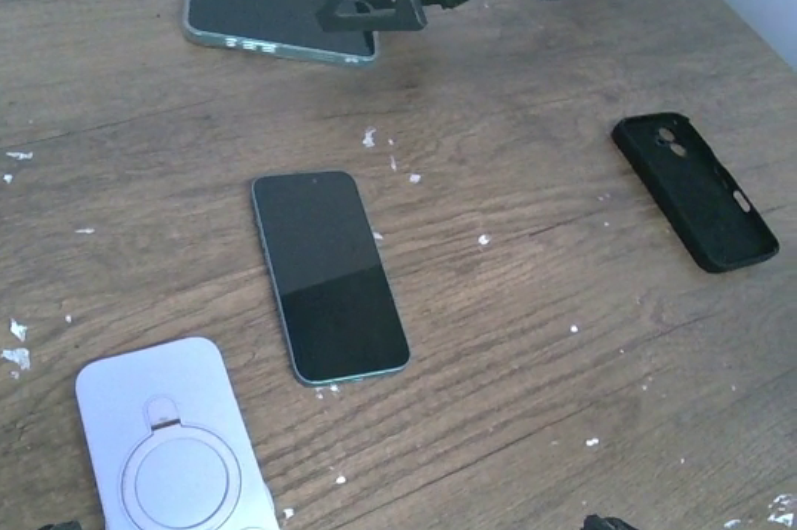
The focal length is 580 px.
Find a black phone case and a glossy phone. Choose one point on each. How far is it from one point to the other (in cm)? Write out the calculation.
Black phone case: at (699, 197), depth ≈ 46.2 cm
Glossy phone: at (265, 19), depth ≈ 44.7 cm
Offset across the image ≈ 37.2 cm
Depth offset = 46.2 − 44.7 = 1.5 cm
Total distance = √(offset across the image² + depth offset²) = √(37.2² + 1.5²) = 37.2 cm
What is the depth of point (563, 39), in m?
0.534
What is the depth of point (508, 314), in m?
0.381
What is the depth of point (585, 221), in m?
0.434
